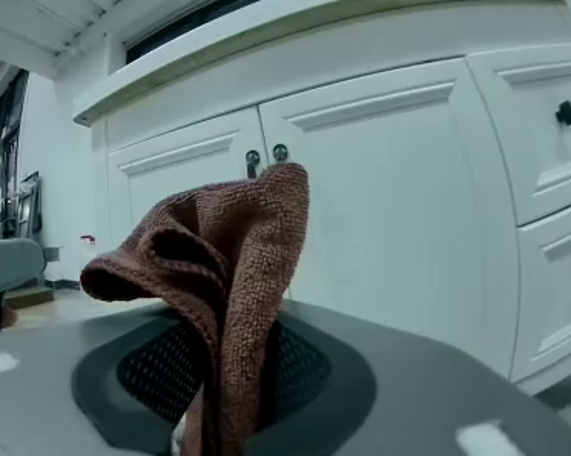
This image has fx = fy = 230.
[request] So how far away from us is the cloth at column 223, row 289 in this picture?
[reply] Close to 0.089 m.
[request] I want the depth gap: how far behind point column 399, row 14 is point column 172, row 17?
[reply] Depth difference is 1.252 m.
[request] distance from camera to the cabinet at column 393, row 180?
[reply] I'd estimate 0.264 m.
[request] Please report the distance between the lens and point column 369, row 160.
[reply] Depth: 0.267 m.
